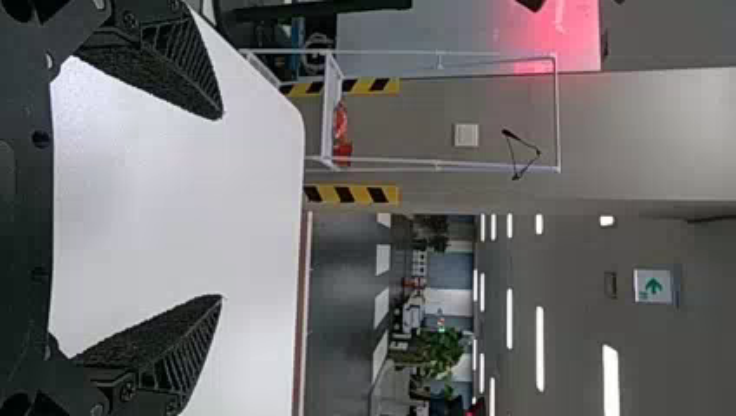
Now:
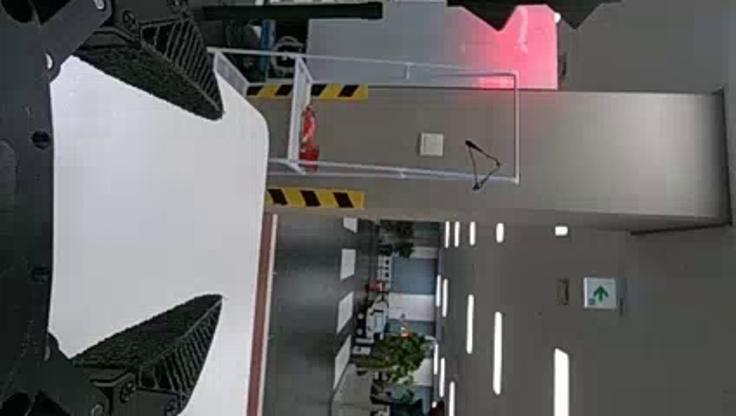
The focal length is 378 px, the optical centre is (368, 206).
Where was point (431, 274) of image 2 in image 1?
[467, 268]
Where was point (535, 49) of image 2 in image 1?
[575, 29]
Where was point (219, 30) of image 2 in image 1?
[250, 31]
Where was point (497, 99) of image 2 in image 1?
[534, 85]
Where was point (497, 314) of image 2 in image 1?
[538, 309]
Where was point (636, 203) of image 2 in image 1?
[693, 189]
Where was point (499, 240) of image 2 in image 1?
[538, 232]
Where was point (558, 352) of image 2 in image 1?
[606, 348]
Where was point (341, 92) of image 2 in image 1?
[371, 86]
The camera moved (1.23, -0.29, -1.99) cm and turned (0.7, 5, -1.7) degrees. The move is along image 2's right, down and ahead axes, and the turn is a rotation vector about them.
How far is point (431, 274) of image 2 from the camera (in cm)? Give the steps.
In image 1: (467, 268)
Lens distortion: small
Without the rotation = (467, 268) rotated by (-0.7, -5, 1.7) degrees = (431, 274)
Parallax in x = 431 − 431 = 0 px, too small to triangulate
Depth ≈ 1136.3 cm
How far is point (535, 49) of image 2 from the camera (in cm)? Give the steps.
In image 1: (575, 29)
Lens distortion: small
Without the rotation = (575, 29) rotated by (-0.7, -5, 1.7) degrees = (538, 47)
Parallax in x = 538 − 535 = 3 px, too small to triangulate
Depth ≈ 220.1 cm
